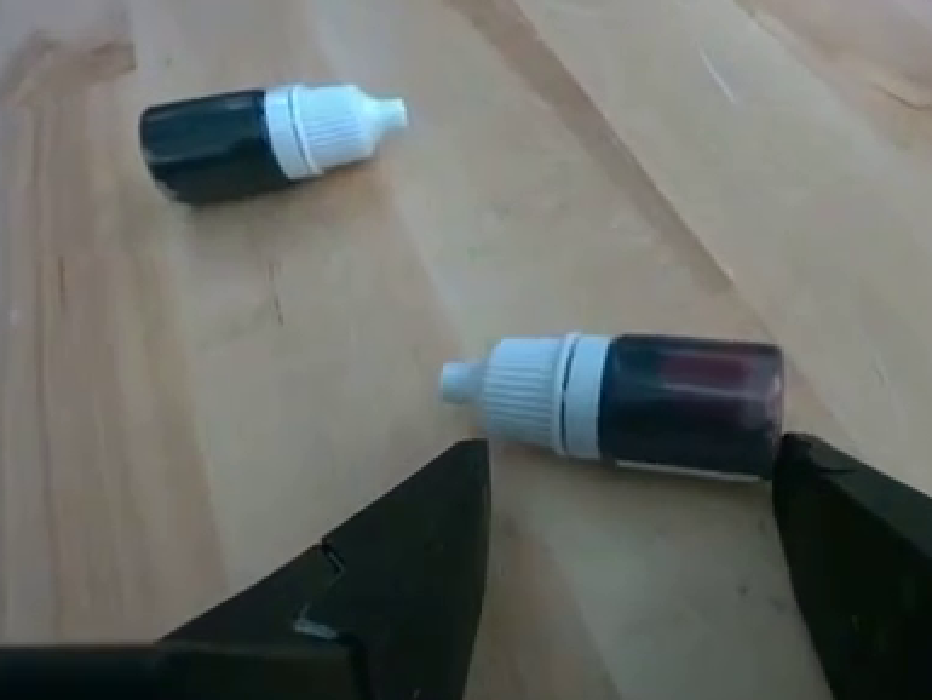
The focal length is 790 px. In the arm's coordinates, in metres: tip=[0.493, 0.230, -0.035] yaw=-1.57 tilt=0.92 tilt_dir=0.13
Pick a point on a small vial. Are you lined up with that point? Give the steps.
Small vial: pixel (635, 400)
Spot straight below the gripper: (649, 480)
Gap right in the picture: about 0.001 m
Gap up in the picture: about -0.007 m, after correcting for the viewing angle (in raw pixels, the point is above the landing spot)
Picture right, in the arm's axes = (cos(yaw), sin(yaw)) = (cos(-1.57), sin(-1.57)) = (0.001, -1.000)
Picture up, in the arm's axes = (-sin(yaw), cos(yaw)) = (1.000, 0.001)
Move = gap right * picture right + gap up * picture up = 0.001 * (0.001, -1.000) + (-0.007) * (1.000, 0.001) = (-0.007, -0.001) m
Target = tip + move = (0.493, 0.230) + (-0.007, -0.001) = (0.486, 0.229) m
Length of the move = sqrt((-0.007)^2 + (-0.001)^2) = 0.007 m
Lined up (within 0.02 m)? 0.007 < 0.02, so yes
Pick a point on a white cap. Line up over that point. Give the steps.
White cap: pixel (328, 122)
Spot straight below the gripper: (649, 480)
Gap right in the picture: about -0.035 m
Gap up in the picture: about 0.033 m
Picture right, in the arm's axes = (cos(yaw), sin(yaw)) = (cos(-1.57), sin(-1.57)) = (0.001, -1.000)
Picture up, in the arm's axes = (-sin(yaw), cos(yaw)) = (1.000, 0.001)
Move = gap right * picture right + gap up * picture up = -0.035 * (0.001, -1.000) + 0.033 * (1.000, 0.001) = (0.033, 0.035) m
Target = tip + move = (0.493, 0.230) + (0.033, 0.035) = (0.526, 0.265) m
Length of the move = sqrt(0.033^2 + 0.035^2) = 0.048 m
Already lined up (within 0.02 m)? 0.048 >= 0.02, so no
